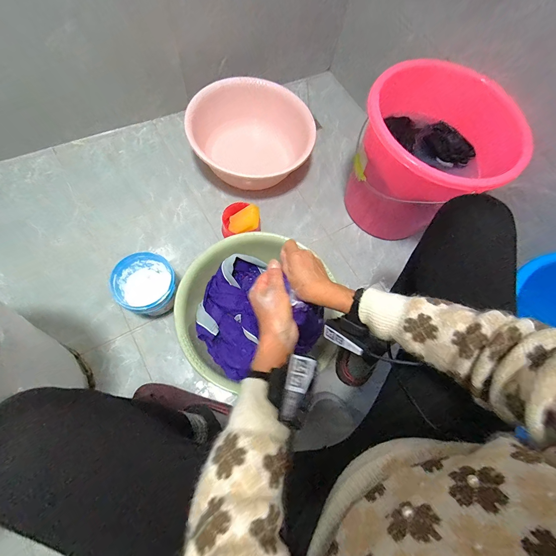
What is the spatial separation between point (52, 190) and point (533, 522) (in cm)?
106.3

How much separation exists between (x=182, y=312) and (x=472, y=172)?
30.26 inches

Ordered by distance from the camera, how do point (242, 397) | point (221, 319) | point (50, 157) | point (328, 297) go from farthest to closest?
1. point (50, 157)
2. point (221, 319)
3. point (328, 297)
4. point (242, 397)

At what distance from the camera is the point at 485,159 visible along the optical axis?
691 mm

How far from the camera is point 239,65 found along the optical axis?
2.940 ft

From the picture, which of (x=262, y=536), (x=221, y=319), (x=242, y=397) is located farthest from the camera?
(x=221, y=319)

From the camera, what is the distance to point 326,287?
15.78 inches

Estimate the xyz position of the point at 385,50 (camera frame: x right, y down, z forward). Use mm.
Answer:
(339, -716, 889)

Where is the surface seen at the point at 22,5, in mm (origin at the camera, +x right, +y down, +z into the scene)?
(-537, -571, 594)

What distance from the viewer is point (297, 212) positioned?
862mm

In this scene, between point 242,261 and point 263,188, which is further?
point 263,188

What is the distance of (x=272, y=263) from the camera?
407mm

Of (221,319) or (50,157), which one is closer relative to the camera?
(221,319)

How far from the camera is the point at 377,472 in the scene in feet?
0.969

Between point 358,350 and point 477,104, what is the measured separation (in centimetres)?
71.0

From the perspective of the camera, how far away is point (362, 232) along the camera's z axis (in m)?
0.856

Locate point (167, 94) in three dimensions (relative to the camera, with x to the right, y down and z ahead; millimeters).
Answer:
(-330, -545, 843)

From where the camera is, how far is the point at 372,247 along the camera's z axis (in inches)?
33.48

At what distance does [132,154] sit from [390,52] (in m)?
0.858

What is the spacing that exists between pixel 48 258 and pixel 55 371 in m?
0.416

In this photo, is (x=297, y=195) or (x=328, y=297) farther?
(x=297, y=195)

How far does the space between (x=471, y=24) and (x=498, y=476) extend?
96.8 cm

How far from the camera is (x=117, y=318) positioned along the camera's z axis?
69.7cm
